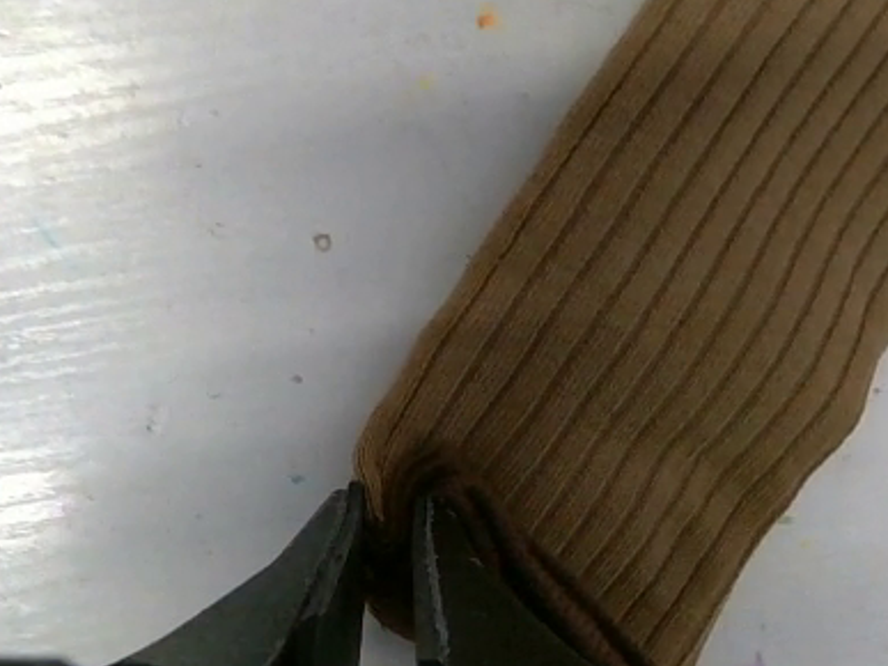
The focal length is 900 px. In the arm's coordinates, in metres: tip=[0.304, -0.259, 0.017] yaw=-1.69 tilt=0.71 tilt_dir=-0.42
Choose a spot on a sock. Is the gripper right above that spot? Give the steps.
Sock: pixel (870, 33)
Going straight down, the gripper lands at: (388, 512)
Offset right in the image ≈ 0.082 m
Offset up in the image ≈ 0.079 m
Image right, in the arm's axes = (cos(yaw), sin(yaw)) = (cos(-1.69), sin(-1.69)) = (-0.119, -0.993)
Image up, in the arm's axes = (-sin(yaw), cos(yaw)) = (0.993, -0.119)
Move = offset right × image right + offset up × image up = 0.082 × (-0.119, -0.993) + 0.079 × (0.993, -0.119) = (0.069, -0.091) m
Target = tip + move = (0.304, -0.259) + (0.069, -0.091) = (0.373, -0.350) m
Distance to move = √(0.069² + (-0.091)²) = 0.114 m
Lined up (within 0.02 m)? 0.114 ≥ 0.02, so no
